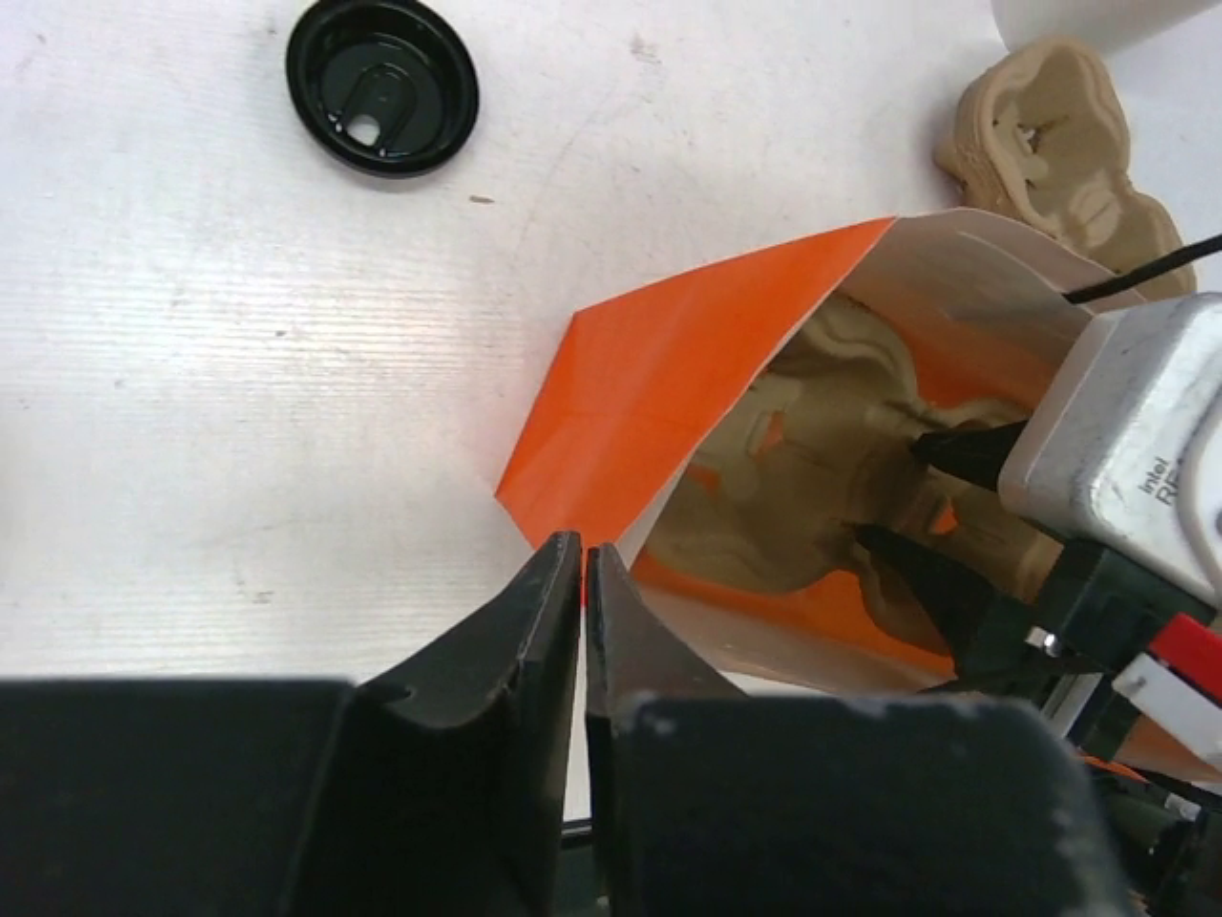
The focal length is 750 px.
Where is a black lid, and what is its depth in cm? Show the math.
Pixel: (384, 86)
Edge pixels: (291, 88), (476, 88)
Span in pixels = 476 − 291 = 185 px
Actual span ≈ 8.7 cm
Distance from the camera = focal length × actual span ÷ span in pixels = 750 × 8.7 ÷ 185 = 35.3 cm
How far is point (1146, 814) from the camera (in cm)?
50.9
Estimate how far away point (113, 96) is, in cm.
33.9
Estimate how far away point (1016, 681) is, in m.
0.17
